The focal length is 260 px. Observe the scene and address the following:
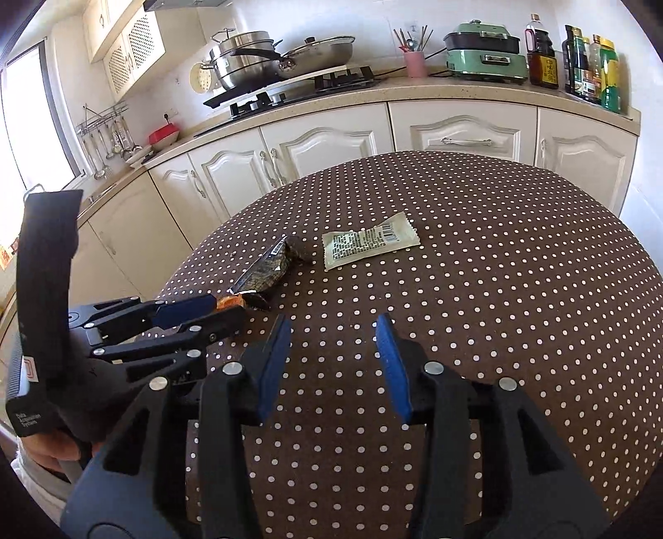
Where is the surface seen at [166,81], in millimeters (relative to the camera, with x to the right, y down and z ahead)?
(-1193, -1240, 1203)

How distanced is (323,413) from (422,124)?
2.168ft

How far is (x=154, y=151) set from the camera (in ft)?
4.435

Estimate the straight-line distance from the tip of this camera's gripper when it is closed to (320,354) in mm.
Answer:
41

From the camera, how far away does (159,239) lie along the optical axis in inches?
46.03

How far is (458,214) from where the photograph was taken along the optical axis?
23.0cm

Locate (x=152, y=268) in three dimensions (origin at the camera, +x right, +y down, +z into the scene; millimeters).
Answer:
(-982, 66, 1131)

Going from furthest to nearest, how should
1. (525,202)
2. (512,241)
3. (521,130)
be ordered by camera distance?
1. (521,130)
2. (525,202)
3. (512,241)

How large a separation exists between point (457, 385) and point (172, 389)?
0.092 metres

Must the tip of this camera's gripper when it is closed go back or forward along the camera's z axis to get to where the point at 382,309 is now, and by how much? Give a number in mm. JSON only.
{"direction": "forward", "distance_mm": 45}

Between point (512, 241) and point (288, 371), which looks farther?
point (512, 241)

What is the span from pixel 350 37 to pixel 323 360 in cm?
98.7

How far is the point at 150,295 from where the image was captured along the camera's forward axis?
1.118 metres

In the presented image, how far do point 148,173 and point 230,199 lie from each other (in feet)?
1.942

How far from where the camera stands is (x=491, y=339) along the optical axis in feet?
0.434

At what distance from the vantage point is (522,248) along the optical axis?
0.178m

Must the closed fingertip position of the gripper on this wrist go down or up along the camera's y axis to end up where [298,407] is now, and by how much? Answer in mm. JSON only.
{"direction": "down", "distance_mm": 53}

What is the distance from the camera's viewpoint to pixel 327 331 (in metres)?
0.172

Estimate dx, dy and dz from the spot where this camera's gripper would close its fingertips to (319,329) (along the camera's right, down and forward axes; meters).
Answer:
(-0.011, 0.015, 0.045)

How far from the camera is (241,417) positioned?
0.062 m

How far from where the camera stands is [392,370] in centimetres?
8.6

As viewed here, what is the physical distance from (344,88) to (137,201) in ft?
3.698

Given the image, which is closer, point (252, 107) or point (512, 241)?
point (512, 241)

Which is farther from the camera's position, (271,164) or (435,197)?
(271,164)

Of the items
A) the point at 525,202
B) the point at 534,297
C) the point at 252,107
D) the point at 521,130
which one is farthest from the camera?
the point at 252,107

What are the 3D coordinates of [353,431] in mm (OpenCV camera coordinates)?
(10, 95, 114)

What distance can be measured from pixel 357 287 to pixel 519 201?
20.4cm
